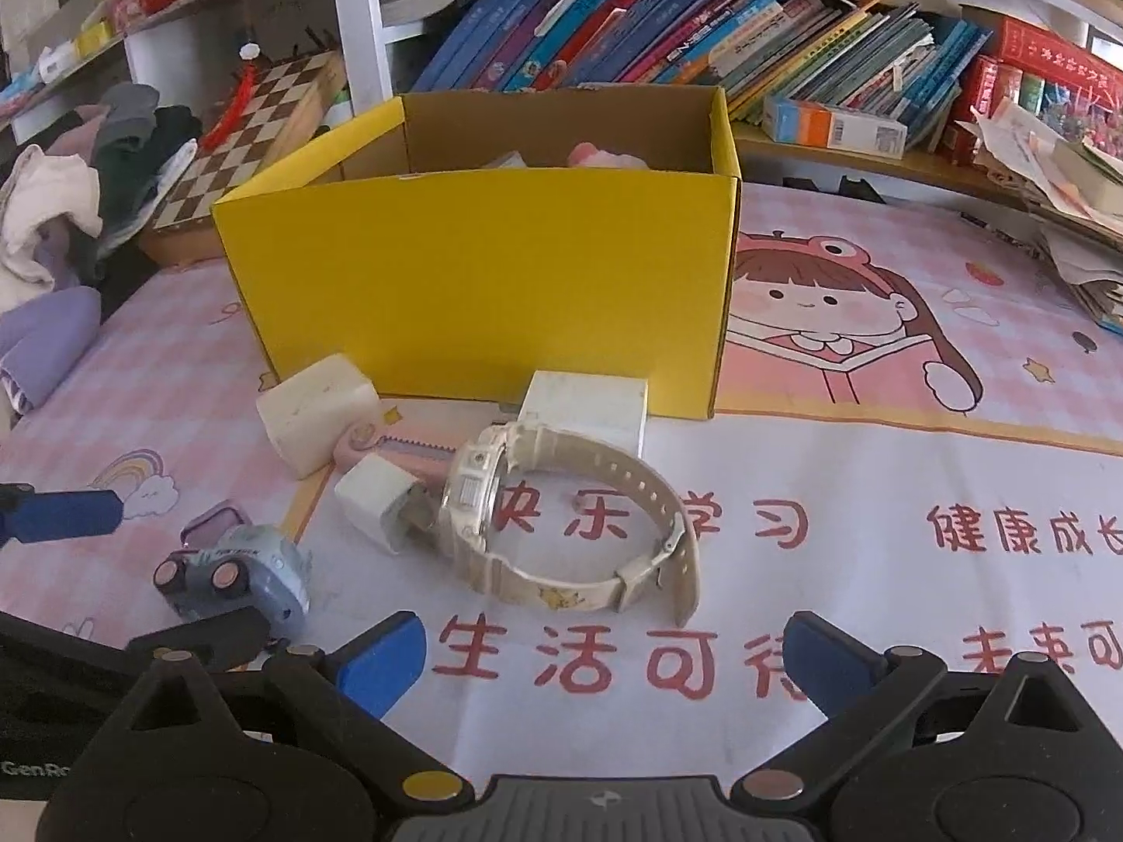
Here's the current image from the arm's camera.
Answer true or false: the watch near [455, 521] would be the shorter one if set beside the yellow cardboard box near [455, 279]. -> true
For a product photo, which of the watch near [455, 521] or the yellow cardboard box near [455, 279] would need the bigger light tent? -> the yellow cardboard box
